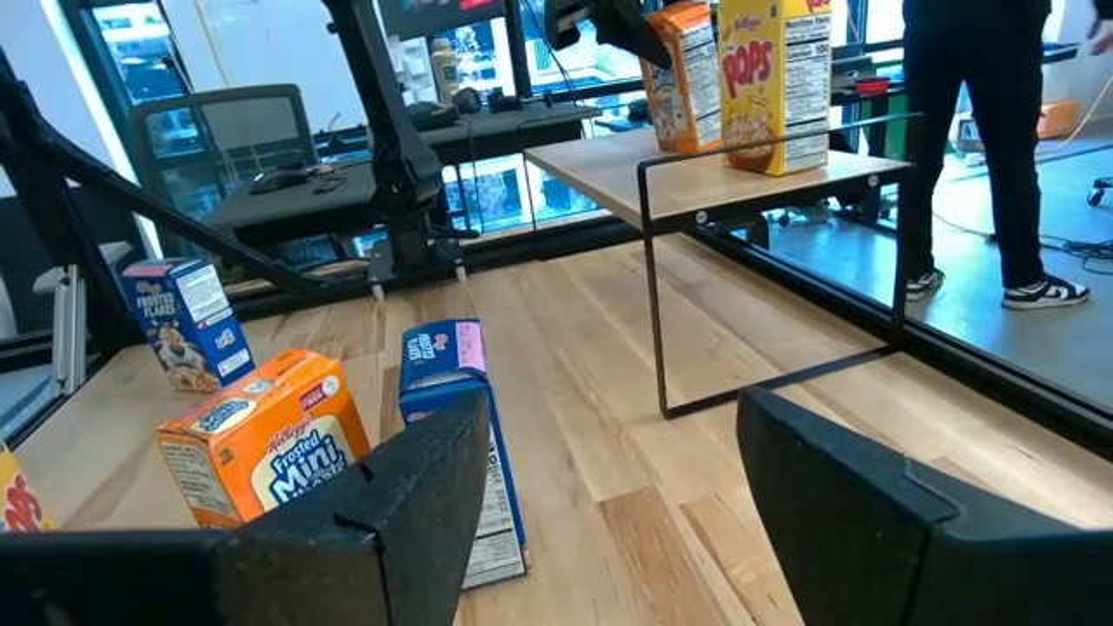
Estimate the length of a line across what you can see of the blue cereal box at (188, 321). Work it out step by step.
Actual span ~ 8.4 cm
Endpoints: (149, 338), (229, 304)
Span in pixels = sqrt((229 - 149)**2 + (338 - 304)**2) = 87 px
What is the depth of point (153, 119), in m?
1.515
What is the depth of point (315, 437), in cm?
27.1
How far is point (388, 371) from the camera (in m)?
0.533
